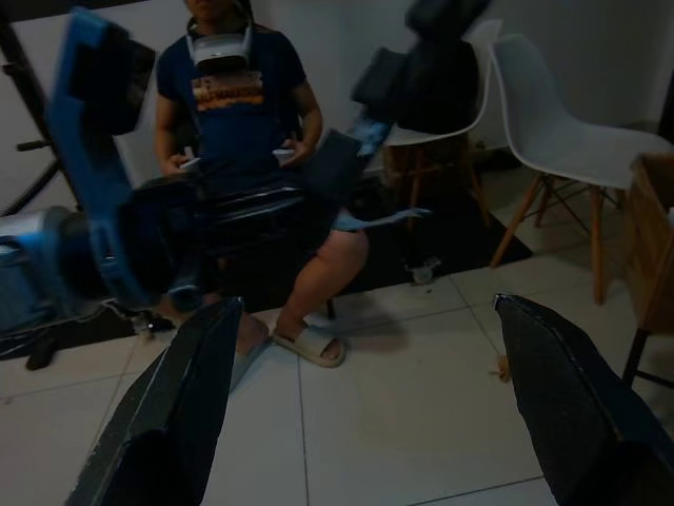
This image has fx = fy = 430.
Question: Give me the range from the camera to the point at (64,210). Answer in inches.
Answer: 7.4 in

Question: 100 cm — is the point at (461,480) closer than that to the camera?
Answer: yes

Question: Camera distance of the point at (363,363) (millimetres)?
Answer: 1124 mm

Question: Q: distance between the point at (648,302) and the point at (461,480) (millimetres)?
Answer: 470 mm

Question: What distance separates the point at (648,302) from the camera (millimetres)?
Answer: 682 mm

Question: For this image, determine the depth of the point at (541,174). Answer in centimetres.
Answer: 121.7 cm

